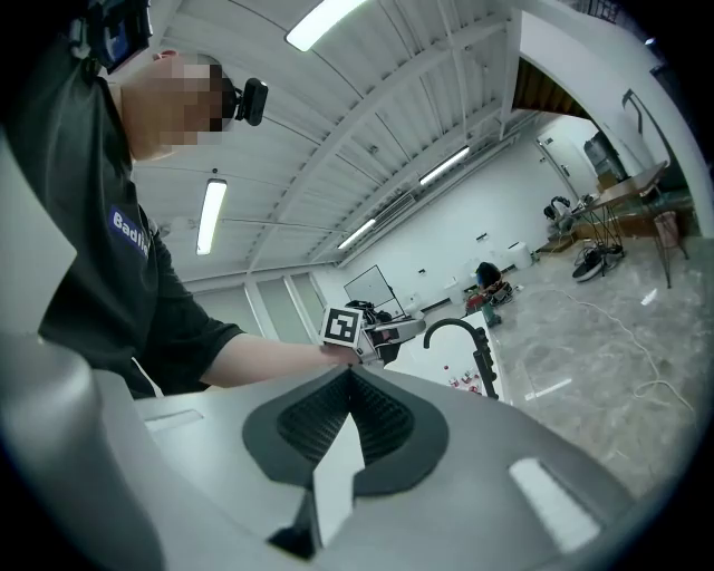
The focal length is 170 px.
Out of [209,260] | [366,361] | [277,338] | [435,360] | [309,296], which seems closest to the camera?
[366,361]

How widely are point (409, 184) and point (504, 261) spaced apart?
3.030 m

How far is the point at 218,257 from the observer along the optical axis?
262.5 cm

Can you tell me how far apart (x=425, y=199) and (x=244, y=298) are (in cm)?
494.2

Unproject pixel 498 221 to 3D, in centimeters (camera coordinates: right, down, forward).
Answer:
(357.6, -147.2, 326.7)

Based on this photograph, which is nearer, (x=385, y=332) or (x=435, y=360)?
(x=385, y=332)

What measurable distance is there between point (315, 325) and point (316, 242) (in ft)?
7.145

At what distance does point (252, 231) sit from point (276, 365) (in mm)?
3020

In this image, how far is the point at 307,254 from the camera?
15.374ft

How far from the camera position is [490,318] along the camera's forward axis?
1.776m

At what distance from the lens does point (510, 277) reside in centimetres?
291.4

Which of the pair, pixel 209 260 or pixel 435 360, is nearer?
pixel 435 360

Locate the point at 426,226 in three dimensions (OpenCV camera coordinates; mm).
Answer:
(2014, -1483, 4283)

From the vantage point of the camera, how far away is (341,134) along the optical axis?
156.3cm

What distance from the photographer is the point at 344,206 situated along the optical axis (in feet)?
11.015

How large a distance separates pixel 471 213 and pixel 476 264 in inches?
52.81

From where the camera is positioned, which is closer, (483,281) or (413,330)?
(413,330)

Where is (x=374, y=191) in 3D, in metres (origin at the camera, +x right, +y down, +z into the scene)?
(0.443, -1.894, 3.289)

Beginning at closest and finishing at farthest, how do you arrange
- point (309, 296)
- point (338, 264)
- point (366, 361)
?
point (366, 361), point (309, 296), point (338, 264)

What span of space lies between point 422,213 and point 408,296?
7.723 ft

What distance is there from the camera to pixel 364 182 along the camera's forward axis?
2.871m

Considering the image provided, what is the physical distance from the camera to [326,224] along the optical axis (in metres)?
3.669

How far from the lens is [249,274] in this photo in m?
3.502
